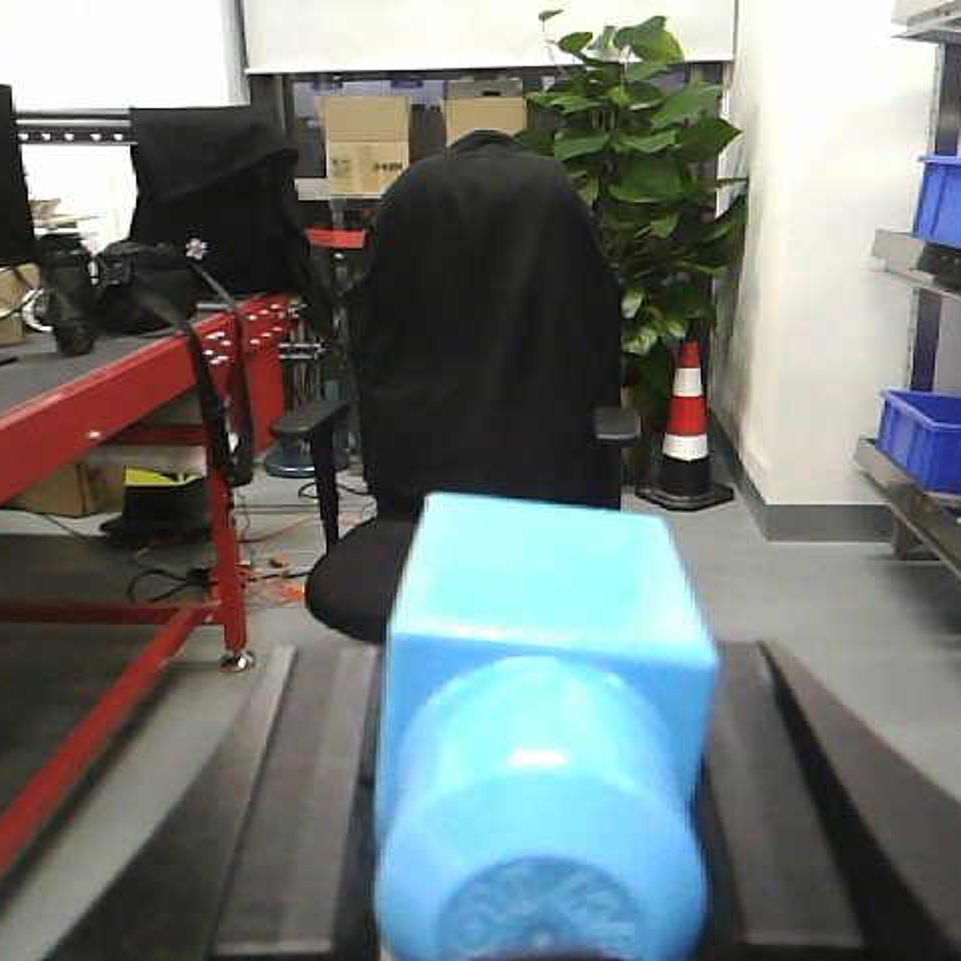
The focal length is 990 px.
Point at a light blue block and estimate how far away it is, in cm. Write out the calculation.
Position in the image: (543, 661)
Edges: (380, 725), (708, 739)
Span in pixels = sqrt((708 - 380)**2 + (739 - 725)**2) = 328 px
Real span ~ 2.8 cm
Depth = focal length * real span / span in pixels = 990 * 2.8 / 328 = 8.5 cm
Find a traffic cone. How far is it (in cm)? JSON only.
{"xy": [685, 425], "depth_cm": 301.8}
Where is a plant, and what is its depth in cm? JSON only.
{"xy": [653, 141], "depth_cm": 272.3}
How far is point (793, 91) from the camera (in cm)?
252.2
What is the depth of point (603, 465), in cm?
198.6
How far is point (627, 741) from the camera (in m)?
0.078
